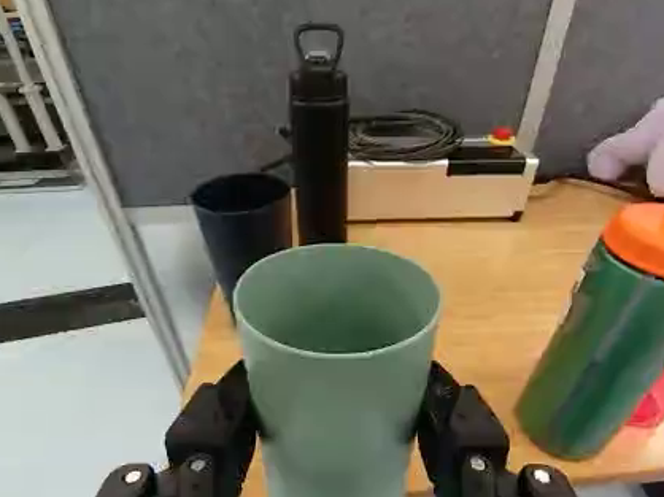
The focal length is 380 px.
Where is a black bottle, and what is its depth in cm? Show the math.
Location: (320, 105)
Edge pixels: (291, 133), (347, 133)
Size in the image = 347 - 291 = 56 px
True size ≈ 6.7 cm
Depth = focal length * true size / size in the image = 380 * 6.7 / 56 = 45.5 cm
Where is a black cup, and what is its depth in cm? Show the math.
Location: (253, 229)
Edge pixels: (208, 250), (290, 222)
Size in the image = sqrt((290 - 208)^2 + (250 - 222)^2) = 87 px
True size ≈ 7.7 cm
Depth = focal length * true size / size in the image = 380 * 7.7 / 87 = 33.6 cm
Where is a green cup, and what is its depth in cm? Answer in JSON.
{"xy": [337, 319], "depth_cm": 19.1}
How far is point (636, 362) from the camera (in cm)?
24.0
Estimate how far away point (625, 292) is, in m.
0.222
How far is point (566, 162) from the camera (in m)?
0.810
